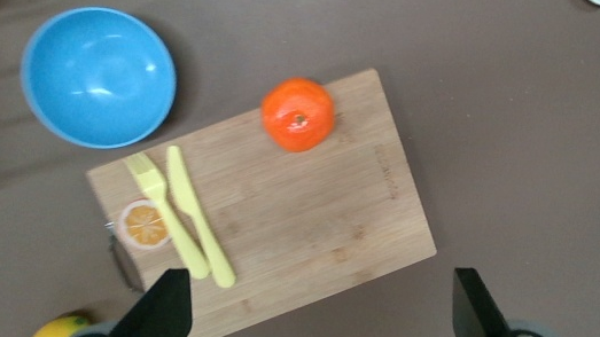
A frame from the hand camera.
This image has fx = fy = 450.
Jaw opening for the orange located at x=297, y=110? Reply in plain English.
I'd say 0.068 m.
In terms of depth, which comes first from the camera: the cutting board located at x=313, y=222 or the orange located at x=297, y=110? Reply in plain English.
That's the orange.
